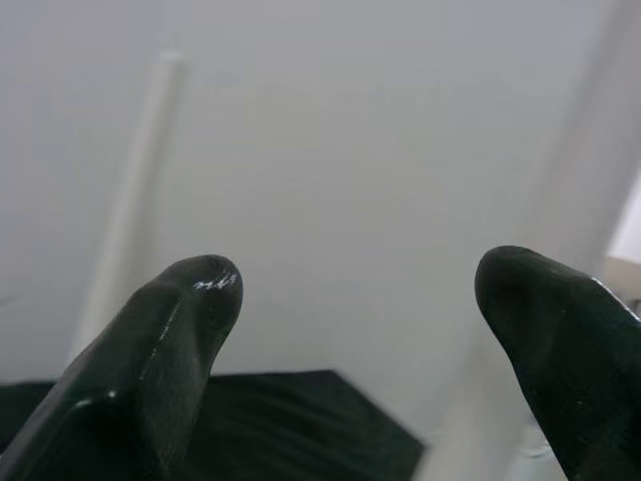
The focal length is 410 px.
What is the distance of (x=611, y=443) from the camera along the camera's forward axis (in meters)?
0.06

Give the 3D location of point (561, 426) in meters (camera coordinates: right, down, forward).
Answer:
(0.042, 0.033, 0.072)

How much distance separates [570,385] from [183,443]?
0.226ft

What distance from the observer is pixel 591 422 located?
0.07m

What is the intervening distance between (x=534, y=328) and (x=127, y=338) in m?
0.07

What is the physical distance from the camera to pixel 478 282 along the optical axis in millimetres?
104

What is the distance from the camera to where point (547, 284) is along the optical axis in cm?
7.5

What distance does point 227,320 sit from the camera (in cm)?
9.2

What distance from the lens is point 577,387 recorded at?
0.07 meters

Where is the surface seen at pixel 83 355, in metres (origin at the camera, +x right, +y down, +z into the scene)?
(-0.036, 0.017, 0.061)

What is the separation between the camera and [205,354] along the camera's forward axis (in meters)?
0.08

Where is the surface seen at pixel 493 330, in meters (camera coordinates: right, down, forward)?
(0.041, 0.022, 0.099)

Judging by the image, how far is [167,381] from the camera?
6.5 cm

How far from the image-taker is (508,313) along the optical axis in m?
0.09
